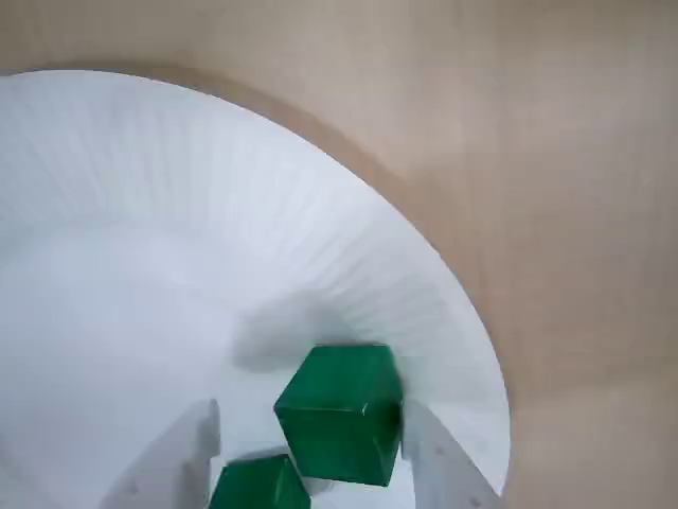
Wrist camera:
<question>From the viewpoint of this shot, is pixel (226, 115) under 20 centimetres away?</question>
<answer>Yes.</answer>
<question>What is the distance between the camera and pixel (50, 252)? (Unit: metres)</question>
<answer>0.102 metres.</answer>
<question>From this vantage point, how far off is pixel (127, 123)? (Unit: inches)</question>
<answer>3.2 inches.</answer>
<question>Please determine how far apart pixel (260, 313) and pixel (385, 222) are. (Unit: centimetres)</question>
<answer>4.3 centimetres.</answer>
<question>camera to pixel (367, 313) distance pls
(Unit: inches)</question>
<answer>3.8 inches.</answer>
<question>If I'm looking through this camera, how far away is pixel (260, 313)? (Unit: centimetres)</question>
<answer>10.4 centimetres.</answer>
